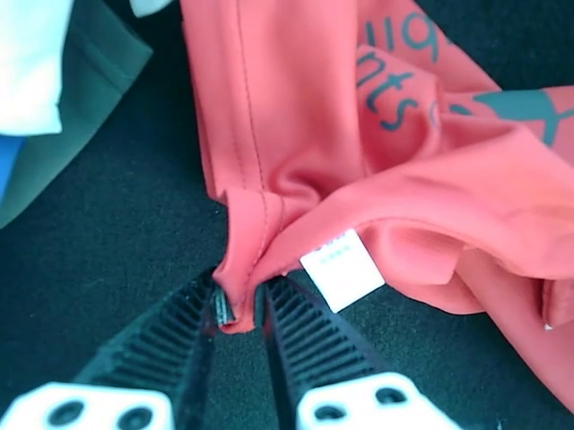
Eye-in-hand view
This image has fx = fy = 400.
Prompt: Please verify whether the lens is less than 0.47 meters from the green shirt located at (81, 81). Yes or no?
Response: yes

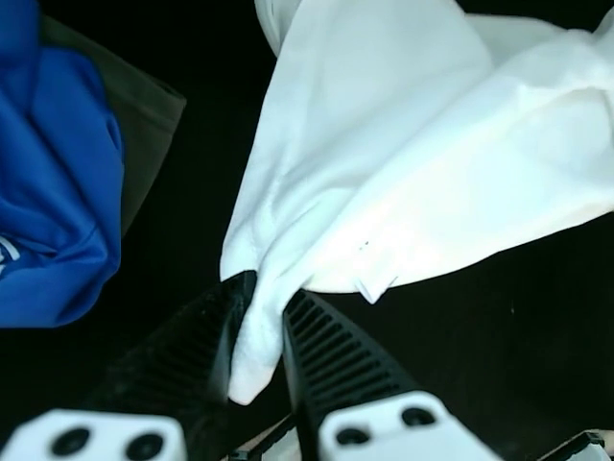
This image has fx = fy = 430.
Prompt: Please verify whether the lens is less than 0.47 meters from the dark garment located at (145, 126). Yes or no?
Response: yes

